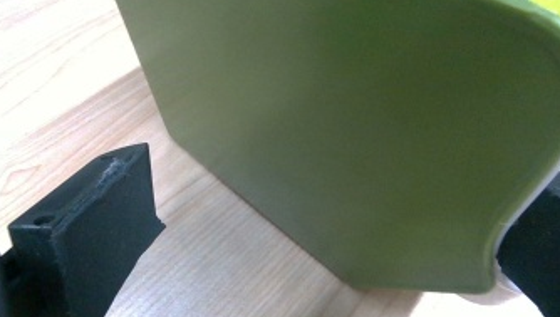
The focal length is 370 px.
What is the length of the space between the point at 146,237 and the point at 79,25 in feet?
0.740

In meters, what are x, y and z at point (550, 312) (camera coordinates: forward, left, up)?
(0.065, -0.048, -0.027)

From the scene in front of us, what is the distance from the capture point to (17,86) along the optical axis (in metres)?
0.221

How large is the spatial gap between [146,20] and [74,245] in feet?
0.278

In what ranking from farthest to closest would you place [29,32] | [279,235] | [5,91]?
[29,32] → [5,91] → [279,235]

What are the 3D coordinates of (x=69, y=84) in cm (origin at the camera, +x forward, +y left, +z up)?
(22.2, 13.0, 4.6)

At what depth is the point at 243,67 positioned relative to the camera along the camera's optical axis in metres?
0.099

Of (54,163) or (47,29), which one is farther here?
(47,29)

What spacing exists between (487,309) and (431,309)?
2.2cm

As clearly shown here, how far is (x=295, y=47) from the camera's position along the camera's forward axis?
78 millimetres

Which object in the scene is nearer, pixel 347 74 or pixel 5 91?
pixel 347 74

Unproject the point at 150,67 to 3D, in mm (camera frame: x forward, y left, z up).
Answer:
(148, 53, 37)

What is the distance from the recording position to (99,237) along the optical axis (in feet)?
0.241

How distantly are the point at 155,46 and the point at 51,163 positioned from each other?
0.103 metres

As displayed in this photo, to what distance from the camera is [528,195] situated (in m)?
0.062

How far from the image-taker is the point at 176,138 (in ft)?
0.609

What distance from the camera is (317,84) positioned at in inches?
3.19

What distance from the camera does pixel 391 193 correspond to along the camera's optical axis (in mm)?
88

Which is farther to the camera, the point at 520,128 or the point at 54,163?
the point at 54,163

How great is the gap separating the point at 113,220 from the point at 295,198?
0.219ft

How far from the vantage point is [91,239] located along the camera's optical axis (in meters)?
0.071

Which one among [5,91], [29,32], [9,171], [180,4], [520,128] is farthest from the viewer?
[29,32]

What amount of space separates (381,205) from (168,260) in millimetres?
104
